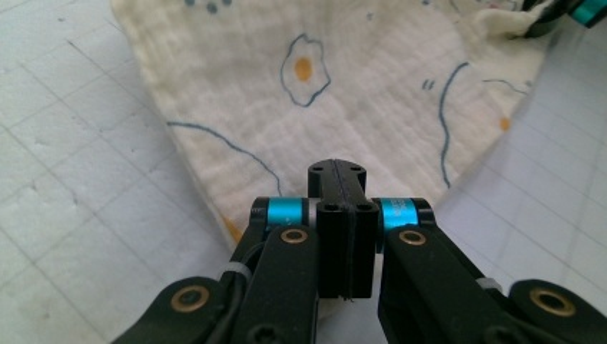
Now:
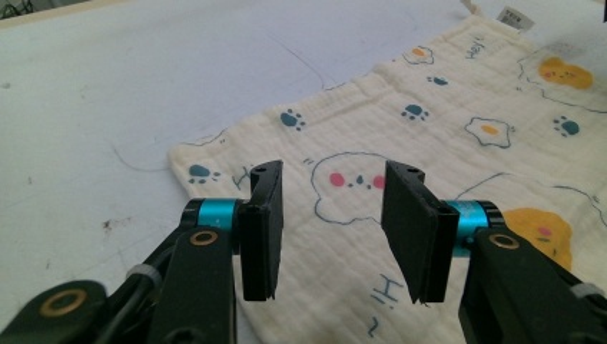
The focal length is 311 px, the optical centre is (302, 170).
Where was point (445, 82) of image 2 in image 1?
out of view
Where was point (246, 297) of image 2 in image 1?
on the gripper
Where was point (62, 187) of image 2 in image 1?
out of view
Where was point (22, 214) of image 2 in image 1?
out of view
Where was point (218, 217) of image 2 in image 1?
on the gripper
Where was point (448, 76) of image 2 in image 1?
out of view
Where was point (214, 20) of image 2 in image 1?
out of view
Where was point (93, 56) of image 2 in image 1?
out of view
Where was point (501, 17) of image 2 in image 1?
out of view
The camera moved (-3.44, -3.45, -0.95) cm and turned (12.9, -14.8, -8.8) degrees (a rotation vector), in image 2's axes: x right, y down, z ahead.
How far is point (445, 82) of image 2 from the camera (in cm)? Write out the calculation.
Same point in image 1: out of view, so can't triangulate
Depth by eye: about 23.0 cm
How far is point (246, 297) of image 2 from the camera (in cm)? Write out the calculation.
Same point in image 1: it moves with the camera, so can't triangulate
Depth by eye: about 7.6 cm
